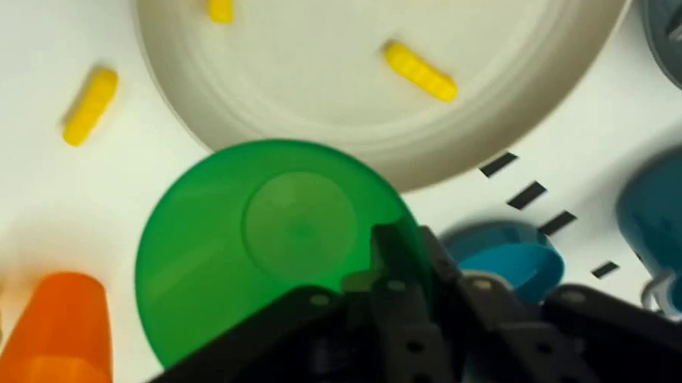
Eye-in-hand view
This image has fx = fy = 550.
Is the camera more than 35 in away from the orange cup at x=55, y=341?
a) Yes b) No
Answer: b) No
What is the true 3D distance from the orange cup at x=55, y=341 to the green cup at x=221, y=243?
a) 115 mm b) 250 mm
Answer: b) 250 mm
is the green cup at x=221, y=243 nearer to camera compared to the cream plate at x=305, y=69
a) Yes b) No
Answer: a) Yes
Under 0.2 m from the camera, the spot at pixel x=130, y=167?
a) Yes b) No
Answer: b) No
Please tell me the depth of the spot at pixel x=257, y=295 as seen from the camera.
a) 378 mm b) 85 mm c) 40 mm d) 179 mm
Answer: d) 179 mm
